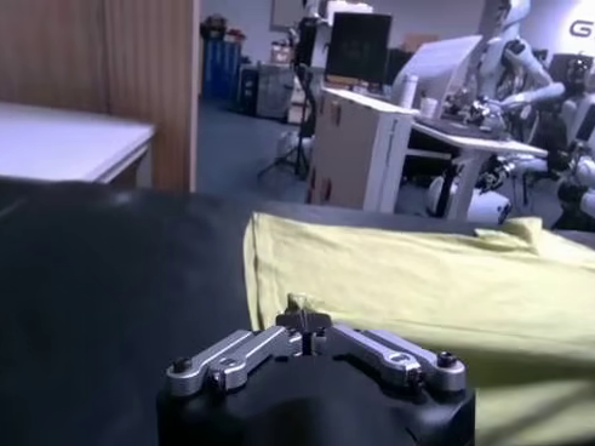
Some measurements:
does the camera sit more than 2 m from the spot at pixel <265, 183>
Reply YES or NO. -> YES
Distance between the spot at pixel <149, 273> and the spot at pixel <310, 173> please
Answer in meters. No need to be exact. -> It's about 1.54 m.
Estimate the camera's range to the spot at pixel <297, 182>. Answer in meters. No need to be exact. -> 3.42 m.
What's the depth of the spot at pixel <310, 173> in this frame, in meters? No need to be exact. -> The depth is 1.89 m.
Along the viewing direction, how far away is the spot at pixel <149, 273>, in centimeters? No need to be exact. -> It's roughly 39 cm from the lens.
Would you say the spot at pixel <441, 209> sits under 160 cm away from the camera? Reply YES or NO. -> NO
